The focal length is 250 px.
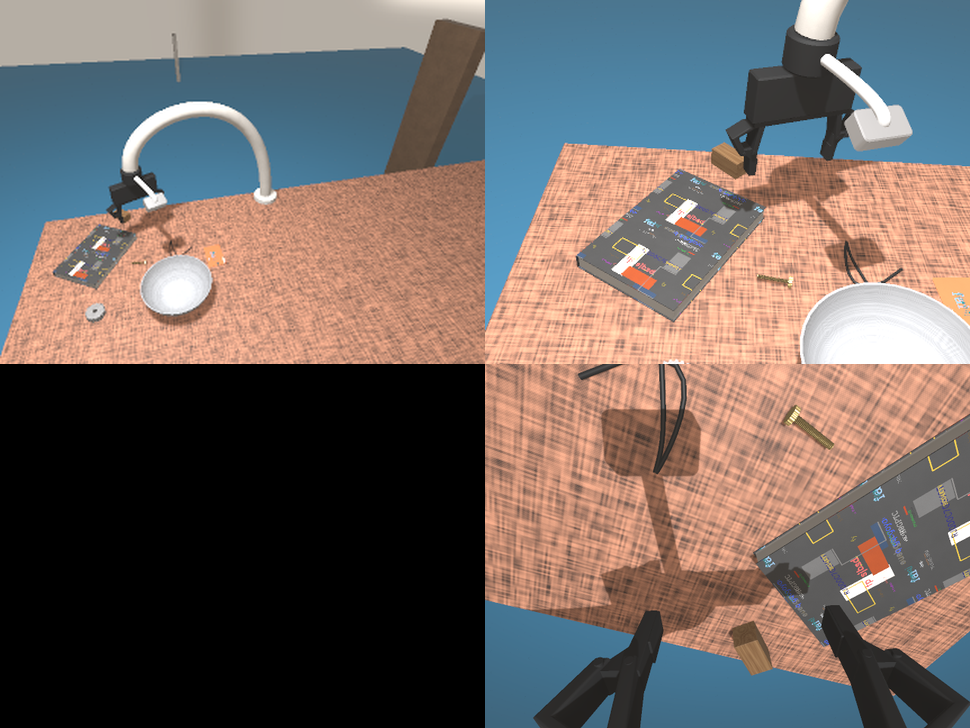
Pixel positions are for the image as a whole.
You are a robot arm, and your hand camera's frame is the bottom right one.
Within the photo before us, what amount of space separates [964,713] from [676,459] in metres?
2.401

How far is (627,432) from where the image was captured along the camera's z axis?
0.194 m

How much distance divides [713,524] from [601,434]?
0.114 meters

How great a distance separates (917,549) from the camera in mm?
235

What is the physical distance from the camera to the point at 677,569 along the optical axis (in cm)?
25.7

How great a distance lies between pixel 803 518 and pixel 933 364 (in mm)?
144

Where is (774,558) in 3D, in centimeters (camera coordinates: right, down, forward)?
(4.4, 1.2, 23.1)

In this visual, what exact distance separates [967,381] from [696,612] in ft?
1.016

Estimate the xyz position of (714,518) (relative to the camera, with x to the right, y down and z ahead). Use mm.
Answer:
(-12, -25, 233)

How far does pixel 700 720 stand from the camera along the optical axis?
1.500 meters

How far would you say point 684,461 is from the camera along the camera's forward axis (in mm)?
207

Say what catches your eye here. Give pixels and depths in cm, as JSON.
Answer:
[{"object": "book", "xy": [880, 538], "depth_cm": 22.7}, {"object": "bolt", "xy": [806, 427], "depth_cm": 19.1}, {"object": "block", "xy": [752, 649], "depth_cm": 27.7}]

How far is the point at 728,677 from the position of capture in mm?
1317

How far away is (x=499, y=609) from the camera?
3.371ft

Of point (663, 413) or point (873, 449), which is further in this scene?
point (873, 449)

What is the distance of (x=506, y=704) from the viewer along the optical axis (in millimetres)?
1331

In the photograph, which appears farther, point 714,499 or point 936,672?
point 936,672

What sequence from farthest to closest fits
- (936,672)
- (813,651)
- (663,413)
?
(936,672), (813,651), (663,413)
